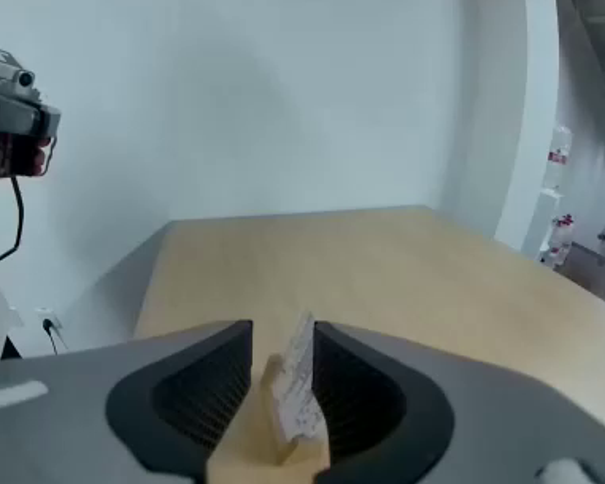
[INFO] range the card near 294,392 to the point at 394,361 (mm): 180
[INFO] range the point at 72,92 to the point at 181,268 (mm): 578
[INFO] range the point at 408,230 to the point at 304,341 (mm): 625
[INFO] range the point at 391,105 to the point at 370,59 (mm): 181
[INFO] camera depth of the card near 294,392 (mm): 220
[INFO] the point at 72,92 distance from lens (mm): 396
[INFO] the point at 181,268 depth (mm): 468
